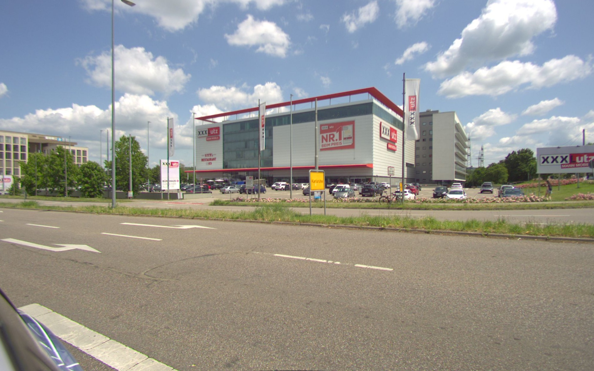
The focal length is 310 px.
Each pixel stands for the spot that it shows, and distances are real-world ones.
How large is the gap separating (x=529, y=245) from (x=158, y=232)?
942cm

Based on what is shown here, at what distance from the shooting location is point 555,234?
22.0 feet

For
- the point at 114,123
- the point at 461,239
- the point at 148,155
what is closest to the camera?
the point at 461,239

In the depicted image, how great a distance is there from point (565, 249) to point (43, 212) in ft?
82.3

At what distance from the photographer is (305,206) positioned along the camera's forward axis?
2503 cm

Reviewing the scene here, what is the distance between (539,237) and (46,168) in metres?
77.5

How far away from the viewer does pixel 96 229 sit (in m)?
10.5

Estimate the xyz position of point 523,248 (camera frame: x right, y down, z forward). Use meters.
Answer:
(4.40, 1.18, 5.87)

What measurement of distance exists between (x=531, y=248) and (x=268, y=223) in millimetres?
7051

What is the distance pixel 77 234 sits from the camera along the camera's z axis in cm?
950

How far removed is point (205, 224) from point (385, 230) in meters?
6.05

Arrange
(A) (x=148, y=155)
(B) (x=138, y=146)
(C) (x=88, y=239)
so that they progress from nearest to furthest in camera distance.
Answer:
(C) (x=88, y=239)
(B) (x=138, y=146)
(A) (x=148, y=155)

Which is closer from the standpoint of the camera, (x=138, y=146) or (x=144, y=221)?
(x=144, y=221)

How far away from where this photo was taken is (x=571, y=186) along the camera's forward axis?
53953 mm

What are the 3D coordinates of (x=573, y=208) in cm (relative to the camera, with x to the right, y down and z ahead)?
(1597, 131, 1752)

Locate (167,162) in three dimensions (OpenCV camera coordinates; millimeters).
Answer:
(-18256, -3126, 45024)

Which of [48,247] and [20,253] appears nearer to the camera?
[20,253]

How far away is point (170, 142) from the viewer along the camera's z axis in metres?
42.6

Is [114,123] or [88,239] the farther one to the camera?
[114,123]

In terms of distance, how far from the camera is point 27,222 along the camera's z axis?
13779mm

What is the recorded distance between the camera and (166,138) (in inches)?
1681

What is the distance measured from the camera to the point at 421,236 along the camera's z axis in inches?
290

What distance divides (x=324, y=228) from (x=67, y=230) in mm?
8880
